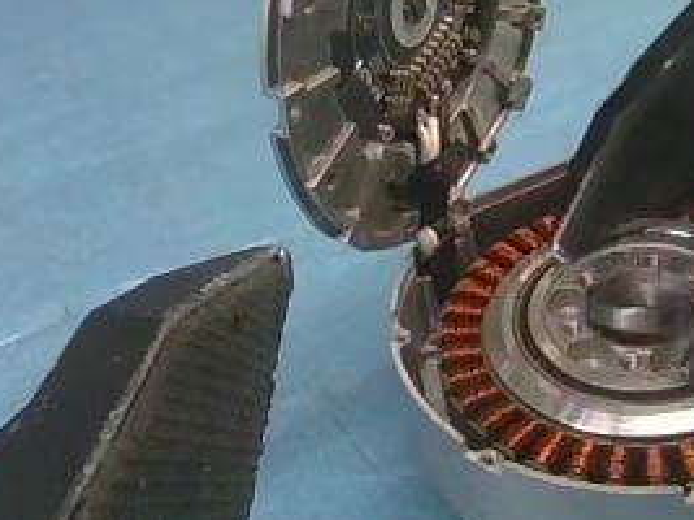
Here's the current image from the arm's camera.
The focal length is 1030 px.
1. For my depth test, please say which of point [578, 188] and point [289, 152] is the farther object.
Point [578, 188]
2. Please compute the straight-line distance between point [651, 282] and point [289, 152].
About 0.076 m
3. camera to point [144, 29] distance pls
About 0.399 m
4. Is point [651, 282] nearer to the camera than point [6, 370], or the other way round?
Point [651, 282]
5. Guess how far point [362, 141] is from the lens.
About 0.186 m
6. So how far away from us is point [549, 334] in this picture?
About 0.188 m
